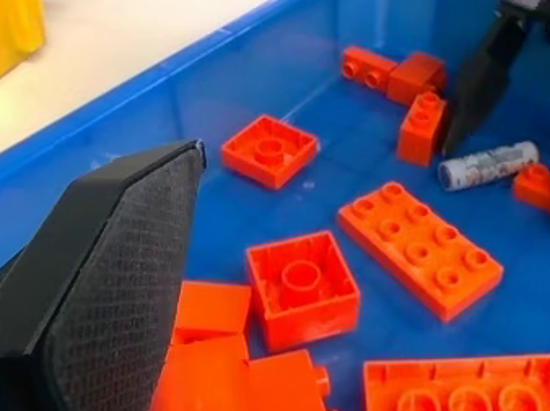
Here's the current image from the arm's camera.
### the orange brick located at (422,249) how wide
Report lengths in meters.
0.028 meters wide.

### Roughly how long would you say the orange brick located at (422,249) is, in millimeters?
Roughly 58 millimeters at its longest.

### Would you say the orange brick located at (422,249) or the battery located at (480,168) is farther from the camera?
That's the battery.

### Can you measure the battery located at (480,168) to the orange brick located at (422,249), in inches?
Roughly 2.1 inches in a straight line.

